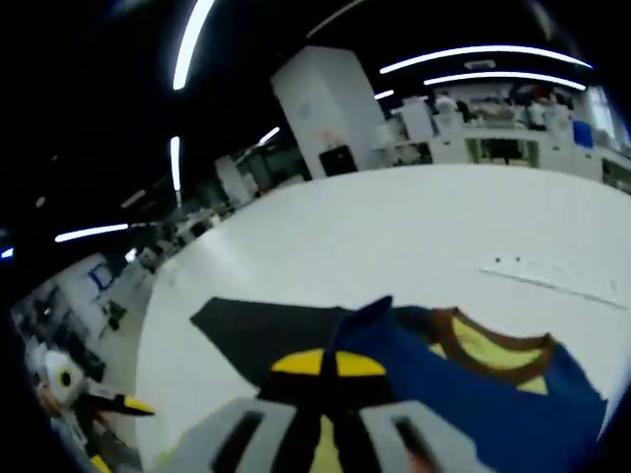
What's the camera depth reading for the grey sleeve at pixel (x=266, y=325), in cm?
Approx. 28.7 cm.
Tell me how far into the scene the blue sleeve at pixel (x=464, y=394) sits, measured from the camera. In cm, please.
Approx. 10.4 cm.
Tell me if the surface at (x=189, y=360) is nearer to the camera than 50 cm. Yes or no?
Yes.
